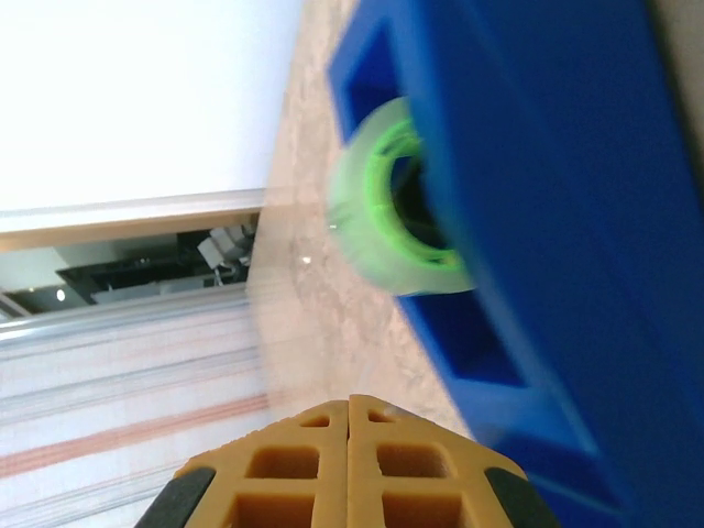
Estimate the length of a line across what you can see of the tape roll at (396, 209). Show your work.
True size ≈ 4.0 cm
Edges: (356, 131), (414, 294)
Size in the image = sqrt((414 - 356)^2 + (294 - 131)^2) = 173 px
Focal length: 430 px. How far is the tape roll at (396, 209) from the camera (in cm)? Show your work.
Depth = focal length * true size / size in the image = 430 * 4.0 / 173 = 9.9 cm
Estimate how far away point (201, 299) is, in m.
0.962
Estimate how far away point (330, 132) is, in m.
0.331
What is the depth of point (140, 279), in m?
3.549
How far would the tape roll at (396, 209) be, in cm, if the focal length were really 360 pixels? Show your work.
Depth = focal length * true size / size in the image = 360 * 4.0 / 173 = 8.3 cm
